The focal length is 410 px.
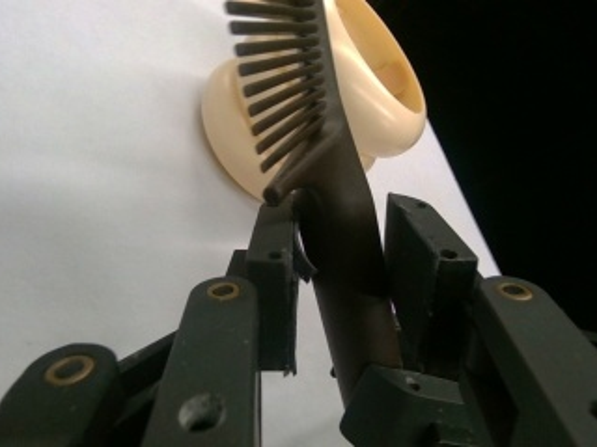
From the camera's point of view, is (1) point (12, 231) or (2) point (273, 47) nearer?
(2) point (273, 47)

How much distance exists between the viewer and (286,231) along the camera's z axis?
0.283 ft

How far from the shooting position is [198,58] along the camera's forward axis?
26.7 cm

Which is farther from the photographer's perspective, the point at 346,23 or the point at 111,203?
the point at 346,23

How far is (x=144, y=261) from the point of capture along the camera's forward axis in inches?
6.91

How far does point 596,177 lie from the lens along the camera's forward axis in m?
1.014

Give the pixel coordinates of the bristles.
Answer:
(286,103)

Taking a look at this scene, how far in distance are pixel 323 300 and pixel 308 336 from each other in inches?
4.79

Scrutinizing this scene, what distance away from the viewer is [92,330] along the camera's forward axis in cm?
14.8

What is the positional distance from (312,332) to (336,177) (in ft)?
0.519

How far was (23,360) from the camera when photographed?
0.425 feet

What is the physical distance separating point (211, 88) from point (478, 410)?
209 mm

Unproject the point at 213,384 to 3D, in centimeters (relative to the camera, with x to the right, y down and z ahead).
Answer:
(-1.1, 2.1, 5.1)

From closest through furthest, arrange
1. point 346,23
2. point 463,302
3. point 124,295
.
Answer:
point 463,302
point 124,295
point 346,23

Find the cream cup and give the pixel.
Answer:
(385, 88)

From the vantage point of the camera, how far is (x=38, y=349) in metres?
0.134

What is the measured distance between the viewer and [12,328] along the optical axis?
131 millimetres

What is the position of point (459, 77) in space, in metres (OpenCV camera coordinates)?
(0.500, -0.453, 1.243)

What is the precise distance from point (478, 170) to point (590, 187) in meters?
0.283
